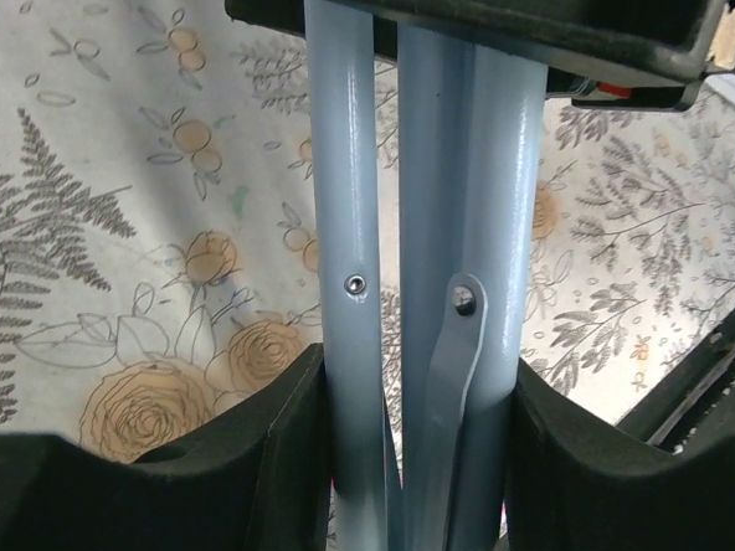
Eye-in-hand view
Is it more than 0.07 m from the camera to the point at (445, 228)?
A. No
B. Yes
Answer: B.
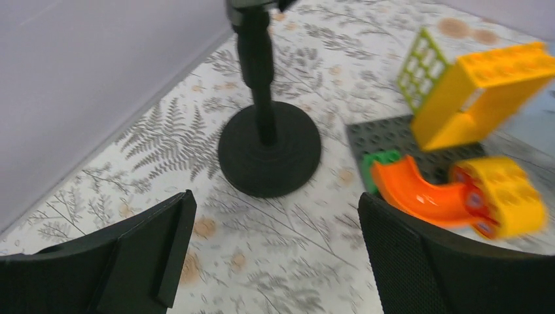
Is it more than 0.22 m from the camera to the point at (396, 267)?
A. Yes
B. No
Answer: B.
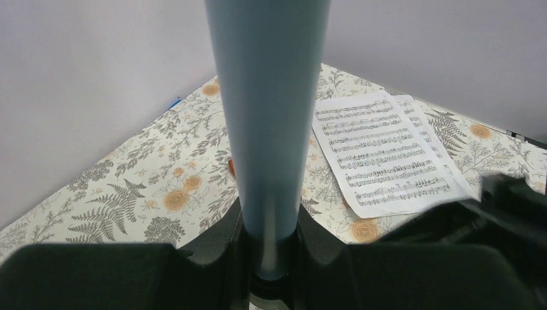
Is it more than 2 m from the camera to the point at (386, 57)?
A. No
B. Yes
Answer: A.
